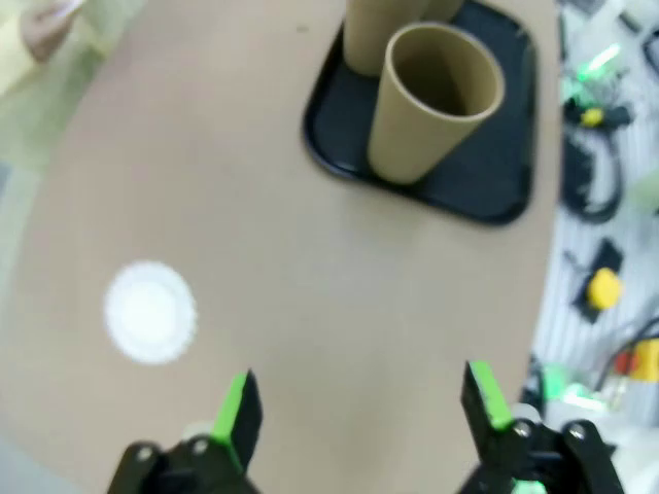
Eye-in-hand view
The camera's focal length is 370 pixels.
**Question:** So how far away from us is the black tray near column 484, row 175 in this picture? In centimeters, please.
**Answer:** 38.7 cm

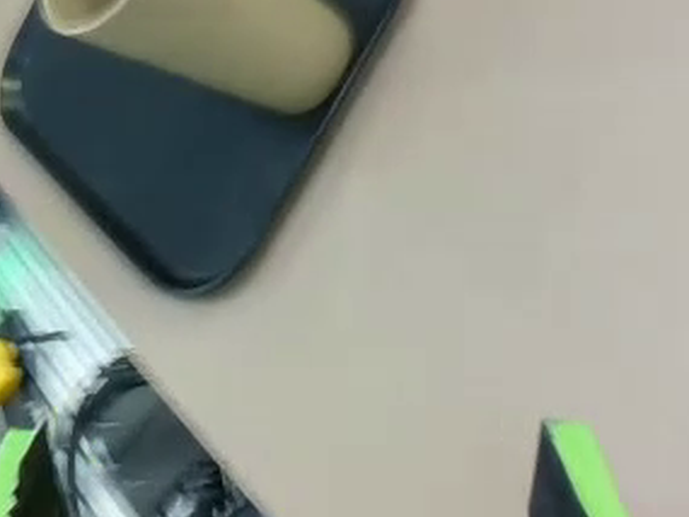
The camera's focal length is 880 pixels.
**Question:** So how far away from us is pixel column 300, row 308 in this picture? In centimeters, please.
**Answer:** 47.0 cm

